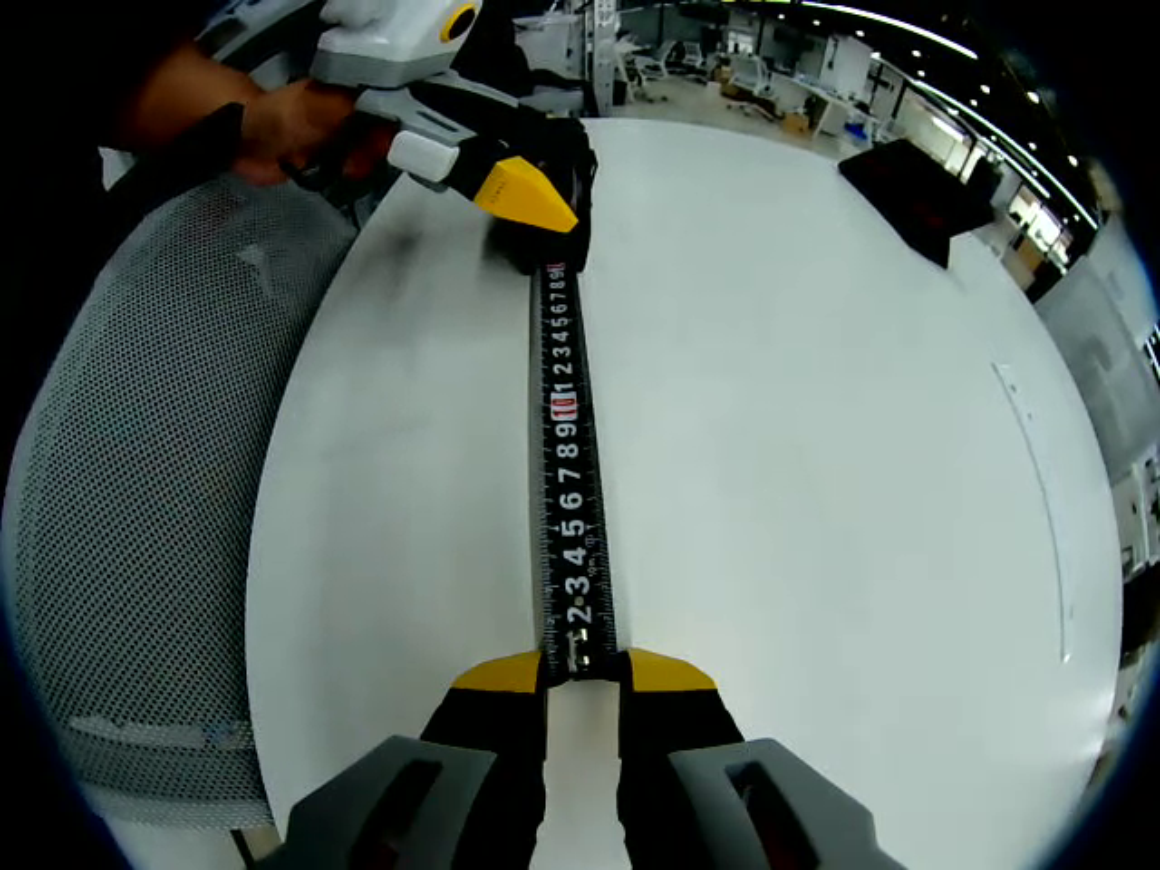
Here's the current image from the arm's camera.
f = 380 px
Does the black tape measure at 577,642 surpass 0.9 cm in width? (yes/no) yes
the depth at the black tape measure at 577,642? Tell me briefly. The estimated depth of the black tape measure at 577,642 from the camera is 10.7 cm.
